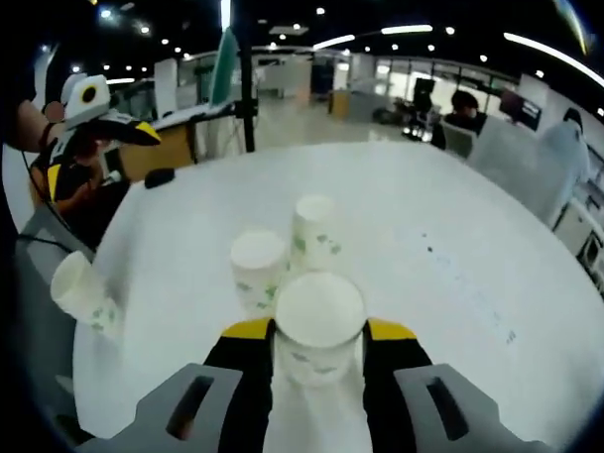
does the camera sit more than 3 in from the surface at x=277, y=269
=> Yep.
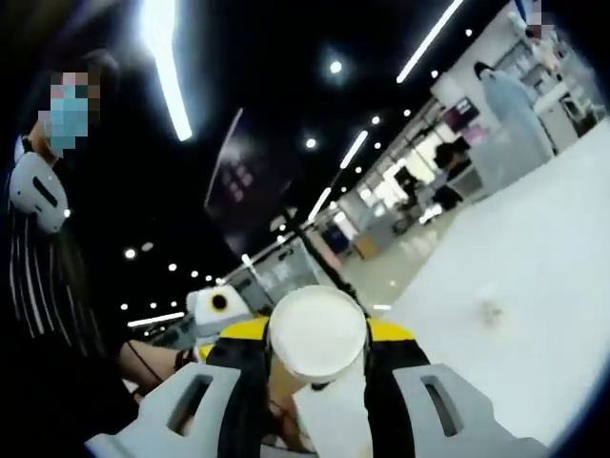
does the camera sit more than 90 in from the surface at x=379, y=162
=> Yep.
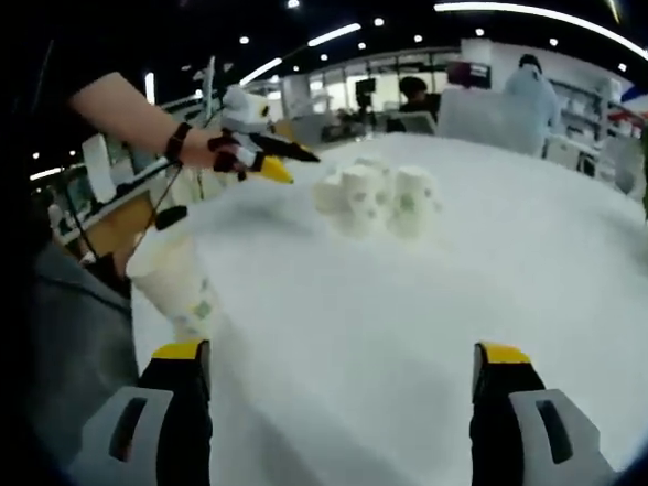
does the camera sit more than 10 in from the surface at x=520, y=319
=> Nope.
